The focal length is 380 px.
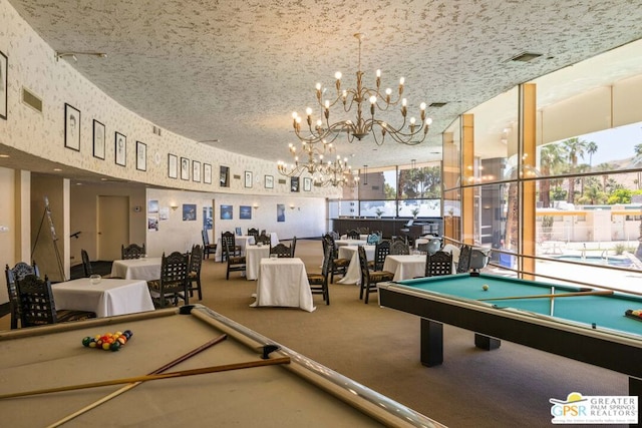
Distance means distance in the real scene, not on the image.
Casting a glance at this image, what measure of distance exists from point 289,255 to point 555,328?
549 cm

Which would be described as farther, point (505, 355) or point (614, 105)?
point (614, 105)

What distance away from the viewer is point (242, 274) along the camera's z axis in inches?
363

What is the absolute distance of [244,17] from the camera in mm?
4168

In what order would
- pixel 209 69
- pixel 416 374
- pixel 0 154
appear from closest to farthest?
pixel 416 374
pixel 0 154
pixel 209 69

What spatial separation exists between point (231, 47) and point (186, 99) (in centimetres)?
275

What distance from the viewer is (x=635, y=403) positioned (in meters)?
2.44

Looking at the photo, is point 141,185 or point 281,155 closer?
point 141,185

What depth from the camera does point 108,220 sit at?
40.0 ft

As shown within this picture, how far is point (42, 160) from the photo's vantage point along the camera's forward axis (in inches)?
204

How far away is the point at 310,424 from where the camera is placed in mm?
1287

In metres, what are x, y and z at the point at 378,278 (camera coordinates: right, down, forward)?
(1.03, 1.15, 6.80)

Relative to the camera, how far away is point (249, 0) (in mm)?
3812

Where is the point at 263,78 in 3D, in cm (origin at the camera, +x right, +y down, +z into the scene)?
(-93, -219, 616)

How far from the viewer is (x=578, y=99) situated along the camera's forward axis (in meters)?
6.51

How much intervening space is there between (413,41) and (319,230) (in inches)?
668

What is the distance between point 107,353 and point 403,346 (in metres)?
3.30

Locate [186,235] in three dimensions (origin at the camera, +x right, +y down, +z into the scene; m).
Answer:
(-4.76, 0.74, 13.45)

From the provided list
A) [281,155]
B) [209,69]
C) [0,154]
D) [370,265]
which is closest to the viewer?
[0,154]

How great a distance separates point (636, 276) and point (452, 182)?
5078 mm

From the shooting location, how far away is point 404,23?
4340 mm

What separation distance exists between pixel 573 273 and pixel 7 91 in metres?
8.09

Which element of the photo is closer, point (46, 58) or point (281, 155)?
point (46, 58)
